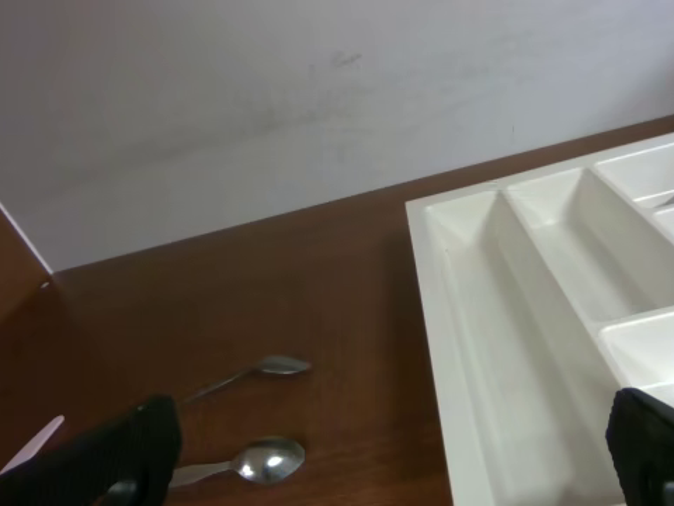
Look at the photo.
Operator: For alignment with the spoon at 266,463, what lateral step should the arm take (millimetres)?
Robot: left by 82 mm
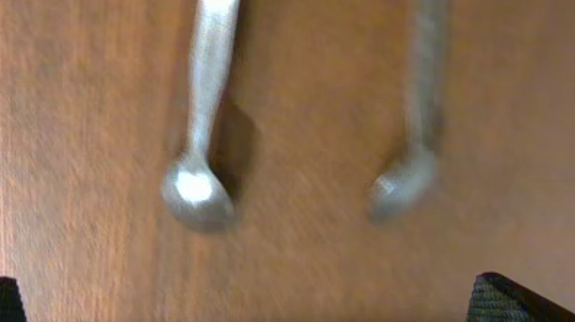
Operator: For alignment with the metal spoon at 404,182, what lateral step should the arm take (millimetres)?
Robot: right by 65 mm
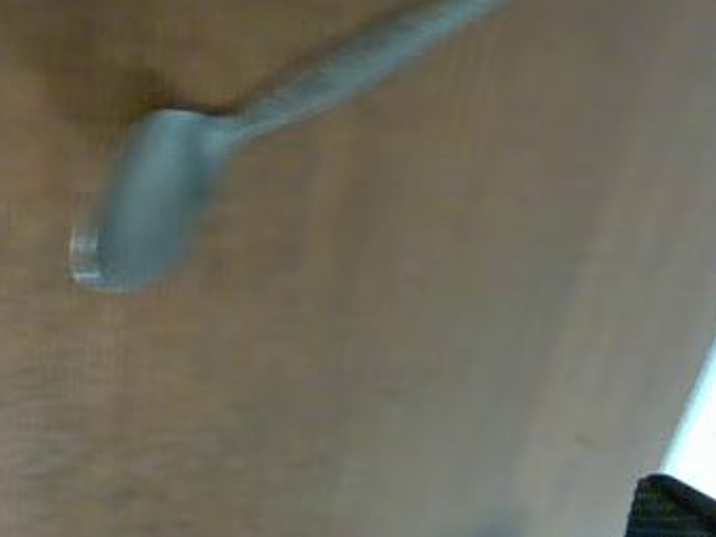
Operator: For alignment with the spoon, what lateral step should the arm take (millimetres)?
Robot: left by 24 mm
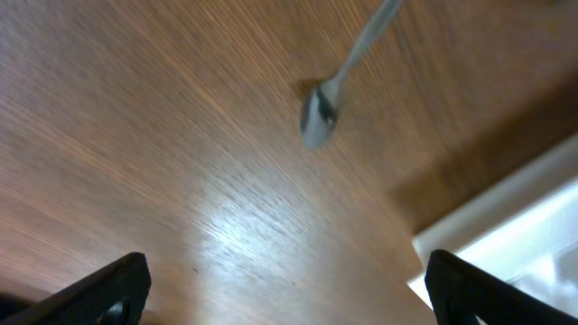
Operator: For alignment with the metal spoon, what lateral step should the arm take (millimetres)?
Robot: right by 18 mm
